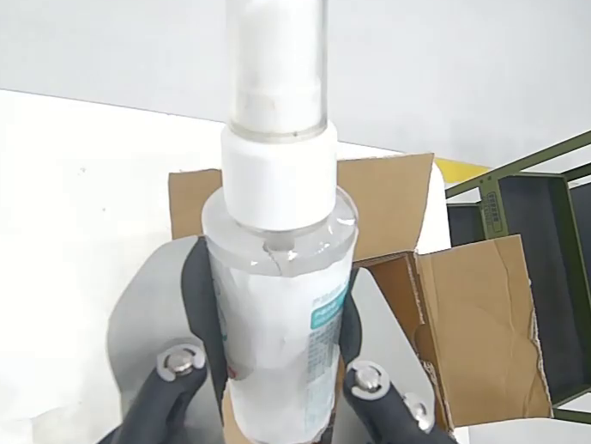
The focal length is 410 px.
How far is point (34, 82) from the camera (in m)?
1.058
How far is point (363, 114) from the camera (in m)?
1.549
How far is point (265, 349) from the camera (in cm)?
11.6
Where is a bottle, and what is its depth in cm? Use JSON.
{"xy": [279, 223], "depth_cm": 9.3}
